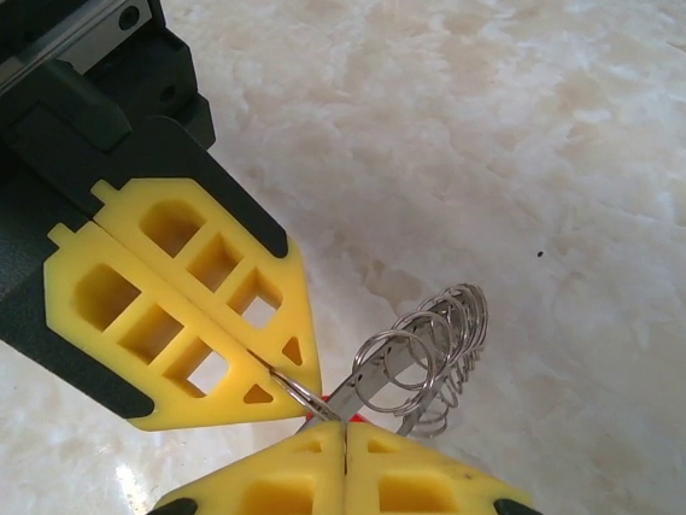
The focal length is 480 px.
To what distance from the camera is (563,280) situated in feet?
0.940

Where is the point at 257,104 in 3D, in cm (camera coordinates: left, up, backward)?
(7.5, 13.3, -41.6)

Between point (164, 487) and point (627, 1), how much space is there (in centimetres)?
52.0

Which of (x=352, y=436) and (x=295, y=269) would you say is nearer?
(x=352, y=436)

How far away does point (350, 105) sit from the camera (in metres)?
0.397

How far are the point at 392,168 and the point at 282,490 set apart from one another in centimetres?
30.4

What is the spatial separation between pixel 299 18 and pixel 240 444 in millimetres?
406

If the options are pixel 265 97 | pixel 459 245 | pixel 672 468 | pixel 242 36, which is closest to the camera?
pixel 672 468

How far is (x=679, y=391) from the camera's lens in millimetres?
243

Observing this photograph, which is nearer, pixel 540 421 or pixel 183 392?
pixel 183 392

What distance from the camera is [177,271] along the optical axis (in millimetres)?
96

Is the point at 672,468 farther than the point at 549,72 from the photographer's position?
No

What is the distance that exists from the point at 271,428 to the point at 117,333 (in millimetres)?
190

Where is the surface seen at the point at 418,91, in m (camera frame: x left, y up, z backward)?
(-0.063, 0.138, -0.395)

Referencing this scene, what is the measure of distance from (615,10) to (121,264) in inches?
18.87

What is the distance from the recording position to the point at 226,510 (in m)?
0.061

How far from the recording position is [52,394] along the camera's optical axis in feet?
0.964

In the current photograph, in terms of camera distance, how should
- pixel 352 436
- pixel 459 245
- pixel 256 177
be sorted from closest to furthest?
pixel 352 436 < pixel 459 245 < pixel 256 177

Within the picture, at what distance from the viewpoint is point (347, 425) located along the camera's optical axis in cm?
8.7

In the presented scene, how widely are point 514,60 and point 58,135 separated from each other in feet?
1.286

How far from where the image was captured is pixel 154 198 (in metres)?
0.095

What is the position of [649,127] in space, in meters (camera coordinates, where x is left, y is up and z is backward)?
(-0.221, 0.094, -0.339)

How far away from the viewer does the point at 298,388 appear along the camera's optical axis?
4.28 inches
